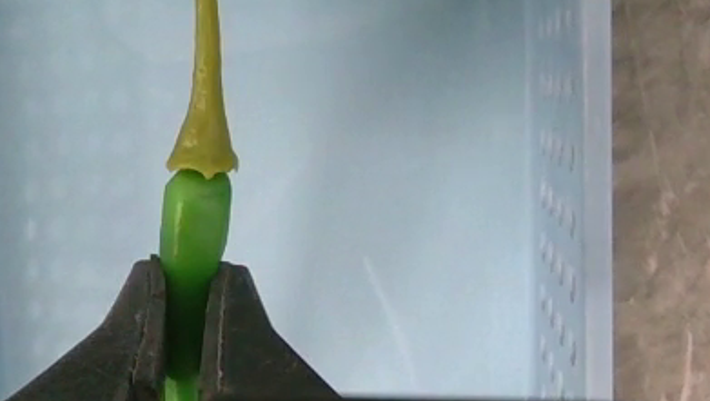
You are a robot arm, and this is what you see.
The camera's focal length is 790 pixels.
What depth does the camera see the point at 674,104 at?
About 24.7 centimetres.
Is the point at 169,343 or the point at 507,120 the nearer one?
The nearer one is the point at 169,343.
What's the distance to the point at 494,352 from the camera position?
Around 26.0 centimetres.
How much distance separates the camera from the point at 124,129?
Depth: 27.0 centimetres.
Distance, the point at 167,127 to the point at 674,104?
It's about 15.9 centimetres.
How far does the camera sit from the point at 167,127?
26.7 centimetres from the camera.
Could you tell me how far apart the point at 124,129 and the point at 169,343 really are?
It comes to 18.6 centimetres.
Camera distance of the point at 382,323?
Estimated at 26.4 centimetres.
